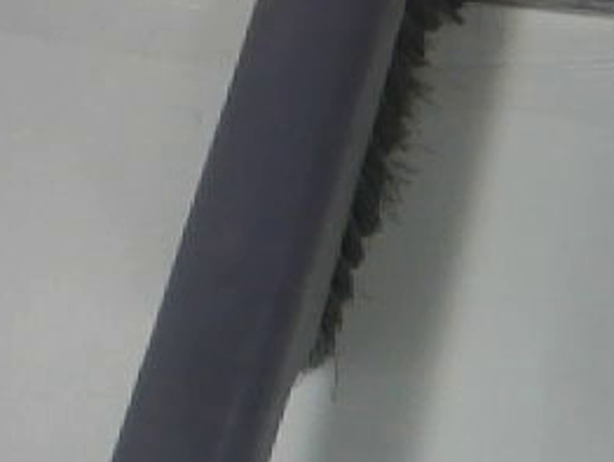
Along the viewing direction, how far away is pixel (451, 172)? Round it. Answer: 0.34 m.
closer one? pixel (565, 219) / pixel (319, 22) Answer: Pixel (319, 22).
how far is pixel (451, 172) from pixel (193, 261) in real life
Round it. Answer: 0.12 m.
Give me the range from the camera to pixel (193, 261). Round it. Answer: 0.23 m.
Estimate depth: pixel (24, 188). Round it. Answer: 0.35 m.
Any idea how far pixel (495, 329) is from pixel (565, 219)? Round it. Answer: 0.04 m.
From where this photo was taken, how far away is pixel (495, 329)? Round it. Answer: 0.33 m.
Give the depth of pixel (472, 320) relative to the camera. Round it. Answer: 0.33 m.
